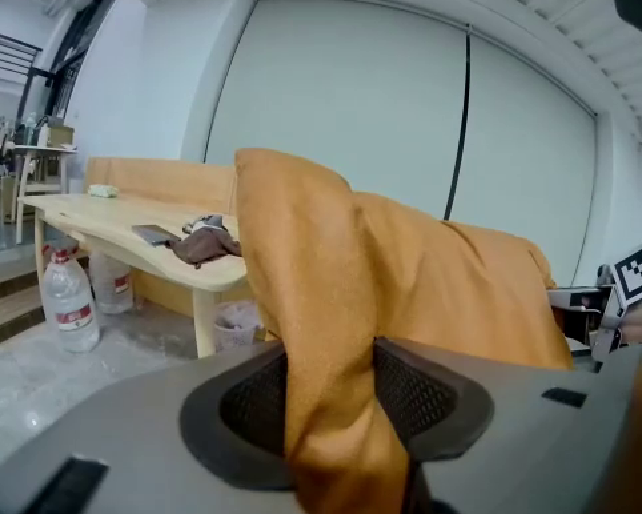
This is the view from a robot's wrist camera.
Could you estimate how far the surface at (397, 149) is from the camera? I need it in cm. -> The surface at (397, 149) sits about 111.5 cm away.
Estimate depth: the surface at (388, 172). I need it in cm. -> Close to 116.1 cm.
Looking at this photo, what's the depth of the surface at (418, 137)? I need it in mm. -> 1076 mm.
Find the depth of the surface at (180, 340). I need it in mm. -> The camera is 1037 mm from the surface at (180, 340).
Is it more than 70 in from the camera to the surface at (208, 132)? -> no
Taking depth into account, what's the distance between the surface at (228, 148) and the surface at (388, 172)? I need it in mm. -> About 1109 mm, straight-line.
